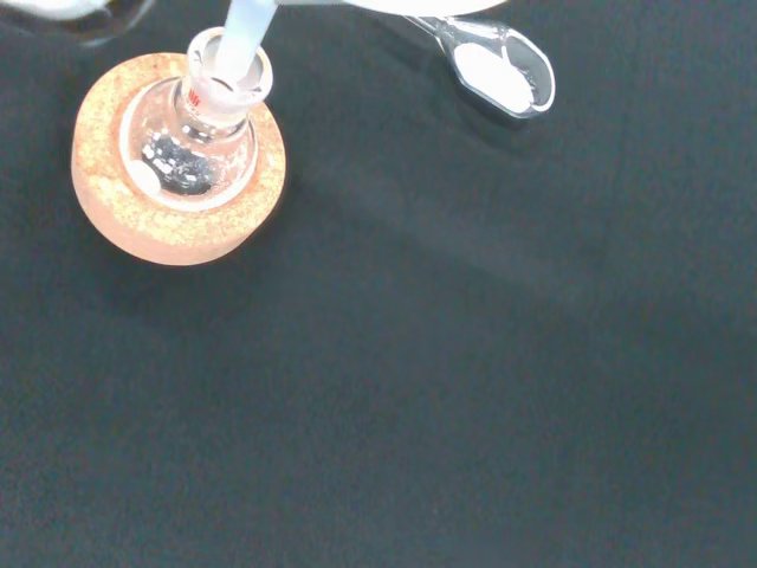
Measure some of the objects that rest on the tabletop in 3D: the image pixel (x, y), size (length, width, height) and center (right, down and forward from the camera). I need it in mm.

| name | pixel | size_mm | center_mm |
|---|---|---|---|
| glass weighing funnel | [493, 60] | [84, 35, 16] | [56, -117, 377] |

